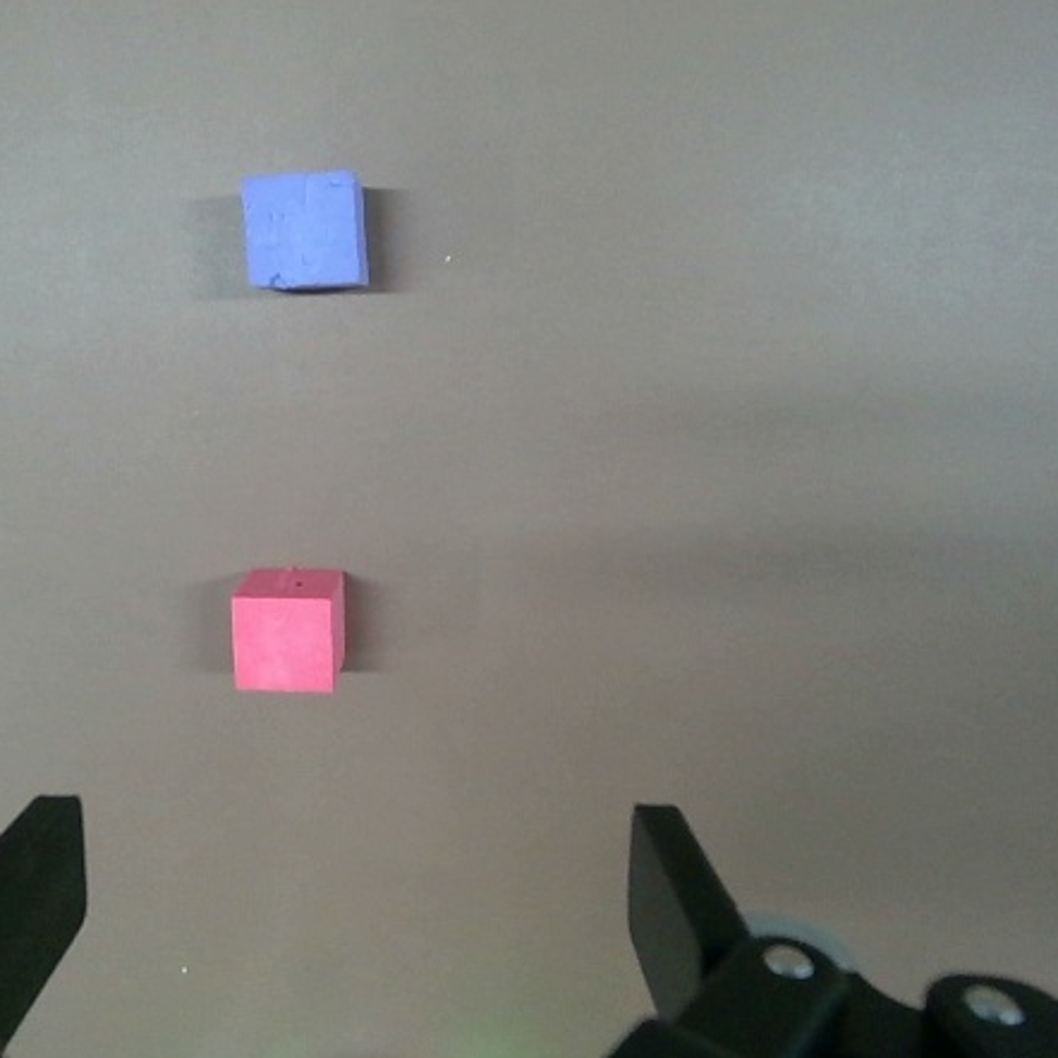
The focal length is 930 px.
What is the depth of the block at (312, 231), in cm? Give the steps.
True span ≈ 6.4 cm
Edges: (247, 235), (364, 228)
Apparent span = √((364 - 247)² + (235 - 228)²) = 117 px
Depth = focal length × true span / apparent span = 930 × 6.4 / 117 = 50.9 cm
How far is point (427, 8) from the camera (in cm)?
52.9
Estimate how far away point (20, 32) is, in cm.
54.0
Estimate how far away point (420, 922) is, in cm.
65.0
